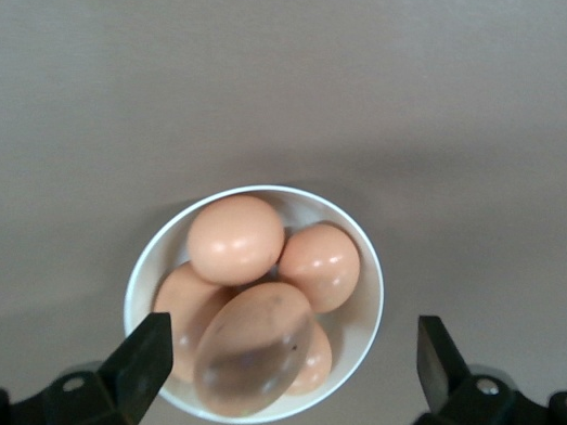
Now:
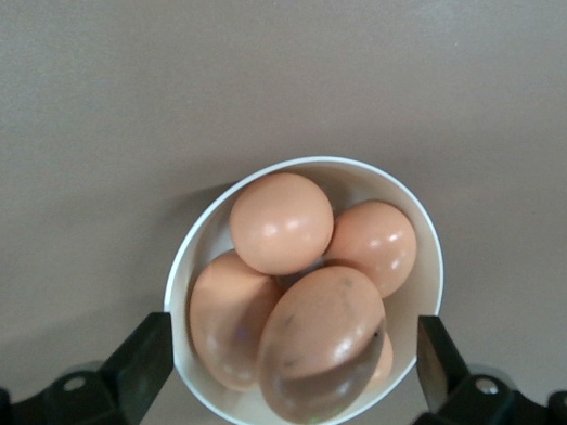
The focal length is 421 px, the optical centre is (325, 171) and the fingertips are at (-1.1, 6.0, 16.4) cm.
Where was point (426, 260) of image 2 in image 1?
[369, 278]
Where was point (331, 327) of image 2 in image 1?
[254, 338]
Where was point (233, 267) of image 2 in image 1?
[191, 274]
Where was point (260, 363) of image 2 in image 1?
[196, 362]
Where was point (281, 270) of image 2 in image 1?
[228, 282]
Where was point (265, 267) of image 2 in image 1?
[213, 278]
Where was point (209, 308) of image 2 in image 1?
[167, 308]
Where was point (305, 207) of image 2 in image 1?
[252, 229]
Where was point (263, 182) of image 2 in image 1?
[220, 203]
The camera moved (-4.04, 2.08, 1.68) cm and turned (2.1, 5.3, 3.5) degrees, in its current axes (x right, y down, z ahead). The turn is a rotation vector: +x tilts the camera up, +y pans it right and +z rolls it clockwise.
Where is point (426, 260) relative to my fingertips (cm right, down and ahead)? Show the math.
Same point in image 1: (369, 278)
Lens distortion: small
With the camera's turn undone = (369, 278) rotated by (-2.1, -5.3, -3.5) degrees = (337, 292)
Parallax in x = 337 − 426 = -89 px
Pixels from centre = 337 − 325 = 12 px
Depth = (focal length × move right − pixels from centre × move ahead) ÷ parallax = (421 × (-4.04) − 12 × 1.68) ÷ (-89) = (-1700.84 − 20.16) ÷ (-89) = -1721 ÷ (-89) = 19.3 cm
Right of the camera = (x − centre x) × depth ÷ focal length = (426 − 325) × 19.3 ÷ 421 = 4.6 cm
Down from the camera = (y − centre y) × depth ÷ focal length = (260 − 171) × 19.3 ÷ 421 = 4.1 cm
Offset = (right, down, depth) − fingertips = (4.6, 4.1, 19.3) − (-1.1, 6.0, 16.4) = (5.7, -1.9, 2.9) cm
If I closed now, would that point be between the fingertips? no
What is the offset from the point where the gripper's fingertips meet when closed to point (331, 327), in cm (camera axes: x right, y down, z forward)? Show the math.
Same point in image 1: (254, 338)
Lens distortion: small
With the camera's turn undone = (254, 338) rotated by (-2.1, -5.3, -3.5) degrees = (223, 365)
Parallax in x = 223 − 331 = -108 px
Pixels from centre = 223 − 325 = -102 px
Depth = (focal length × move right − pixels from centre × move ahead) ÷ parallax = (421 × (-4.04) − (-102) × 1.68) ÷ (-108) = (-1700.84 − (-171.36)) ÷ (-108) = -1529.48 ÷ (-108) = 14.2 cm
Right of the camera = (x − centre x) × depth ÷ focal length = (331 − 325) × 14.2 ÷ 421 = 0.2 cm
Down from the camera = (y − centre y) × depth ÷ focal length = (327 − 171) × 14.2 ÷ 421 = 5.3 cm
Offset = (right, down, depth) − fingertips = (0.2, 5.3, 14.2) − (-1.1, 6.0, 16.4) = (1.3, -0.7, -2.2) cm
If I closed now, would that point be between the fingertips? yes
